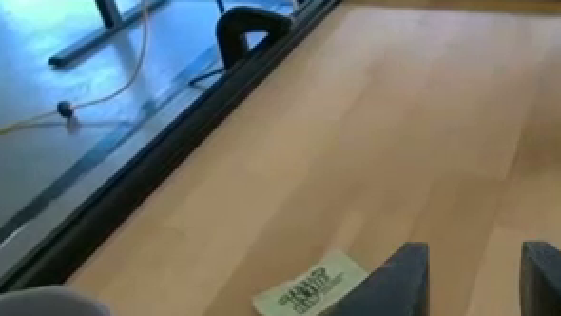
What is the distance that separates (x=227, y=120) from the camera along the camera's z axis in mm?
528

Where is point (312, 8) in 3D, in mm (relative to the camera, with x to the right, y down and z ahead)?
(37, -160, 667)

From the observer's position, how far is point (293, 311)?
1.118 feet

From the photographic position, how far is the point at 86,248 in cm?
41.5

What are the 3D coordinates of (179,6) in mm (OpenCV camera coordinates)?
(-517, -808, 3464)

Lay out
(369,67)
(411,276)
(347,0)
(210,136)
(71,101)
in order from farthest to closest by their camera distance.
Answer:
(71,101)
(347,0)
(369,67)
(210,136)
(411,276)

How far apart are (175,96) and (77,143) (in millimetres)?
417

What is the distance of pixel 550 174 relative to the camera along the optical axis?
38.9 centimetres

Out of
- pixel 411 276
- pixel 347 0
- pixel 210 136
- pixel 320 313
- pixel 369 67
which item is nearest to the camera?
pixel 411 276

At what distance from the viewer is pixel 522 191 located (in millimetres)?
380

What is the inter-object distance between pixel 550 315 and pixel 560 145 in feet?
1.213

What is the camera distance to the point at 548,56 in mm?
521

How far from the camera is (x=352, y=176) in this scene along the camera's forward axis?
1.415 feet

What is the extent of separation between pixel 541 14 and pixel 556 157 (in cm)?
25.4

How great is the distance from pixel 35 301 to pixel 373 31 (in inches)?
18.10

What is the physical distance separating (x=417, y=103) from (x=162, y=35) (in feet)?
9.220

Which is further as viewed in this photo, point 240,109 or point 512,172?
point 240,109

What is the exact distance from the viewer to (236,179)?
45.7 centimetres

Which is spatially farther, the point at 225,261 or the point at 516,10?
the point at 516,10

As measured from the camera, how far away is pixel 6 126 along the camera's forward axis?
8.672ft

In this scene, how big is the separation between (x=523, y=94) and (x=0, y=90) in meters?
2.830

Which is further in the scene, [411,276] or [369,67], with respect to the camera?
[369,67]

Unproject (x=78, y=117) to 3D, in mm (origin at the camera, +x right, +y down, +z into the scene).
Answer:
(-766, -159, 2604)
